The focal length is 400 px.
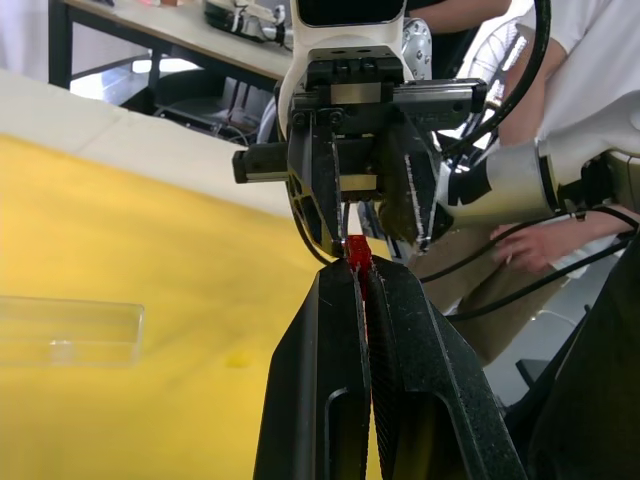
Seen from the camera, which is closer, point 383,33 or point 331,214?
point 331,214

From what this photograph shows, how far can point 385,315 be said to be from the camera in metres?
0.070

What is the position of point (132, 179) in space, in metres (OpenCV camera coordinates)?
(-0.217, -0.069, 0.459)

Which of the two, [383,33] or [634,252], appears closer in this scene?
[383,33]

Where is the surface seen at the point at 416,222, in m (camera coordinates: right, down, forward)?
(0.027, -0.005, 0.110)

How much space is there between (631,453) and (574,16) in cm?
78.8

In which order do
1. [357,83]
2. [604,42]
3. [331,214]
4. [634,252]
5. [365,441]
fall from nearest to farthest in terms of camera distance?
[365,441]
[331,214]
[357,83]
[634,252]
[604,42]

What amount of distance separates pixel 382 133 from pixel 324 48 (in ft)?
0.175

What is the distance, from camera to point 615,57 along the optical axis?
70.3cm

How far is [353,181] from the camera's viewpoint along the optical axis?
156 mm

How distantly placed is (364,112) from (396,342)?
0.109 m

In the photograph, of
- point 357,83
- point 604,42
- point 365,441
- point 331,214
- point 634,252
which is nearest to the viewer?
point 365,441

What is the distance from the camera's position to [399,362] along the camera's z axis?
62 millimetres

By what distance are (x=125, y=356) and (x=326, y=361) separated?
0.257 meters

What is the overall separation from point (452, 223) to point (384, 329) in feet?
0.932

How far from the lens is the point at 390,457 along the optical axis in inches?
2.52

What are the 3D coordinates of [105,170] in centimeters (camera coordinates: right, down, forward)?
(-24.6, -7.9, 45.3)

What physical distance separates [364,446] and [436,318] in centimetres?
2.5

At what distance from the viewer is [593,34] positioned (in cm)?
72.5

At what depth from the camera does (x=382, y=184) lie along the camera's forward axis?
0.489ft

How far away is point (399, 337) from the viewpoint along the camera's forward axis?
0.216 feet

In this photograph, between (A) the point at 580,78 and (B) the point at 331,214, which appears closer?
(B) the point at 331,214

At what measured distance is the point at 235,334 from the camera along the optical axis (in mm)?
323
